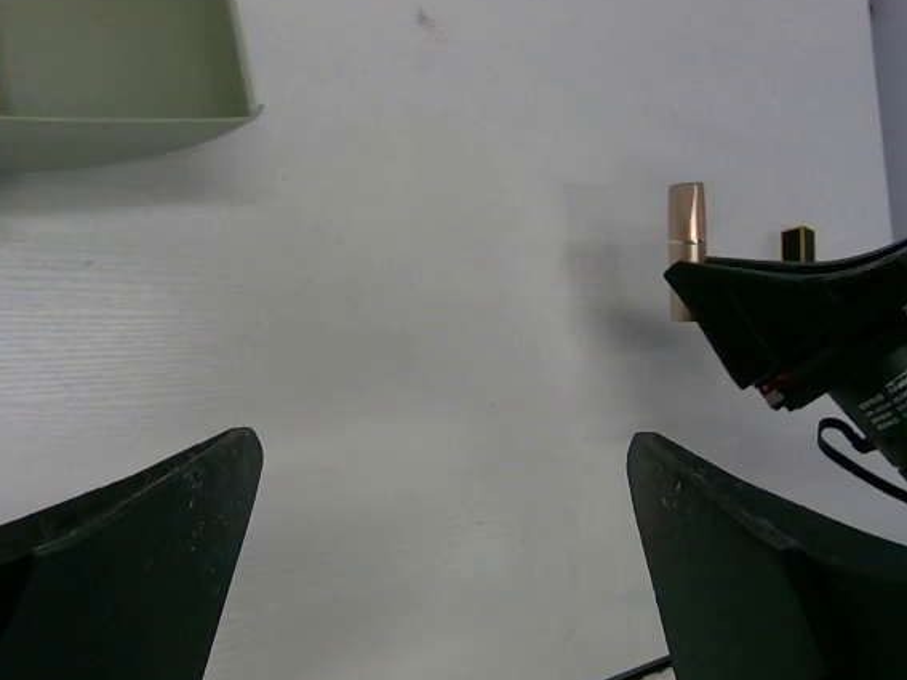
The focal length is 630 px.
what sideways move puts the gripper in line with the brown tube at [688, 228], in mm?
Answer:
128 millimeters to the right
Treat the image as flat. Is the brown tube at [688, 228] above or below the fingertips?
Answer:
Above
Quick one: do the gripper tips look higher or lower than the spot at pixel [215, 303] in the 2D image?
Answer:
Lower
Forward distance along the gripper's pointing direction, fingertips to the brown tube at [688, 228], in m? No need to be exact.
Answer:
Around 0.20 meters
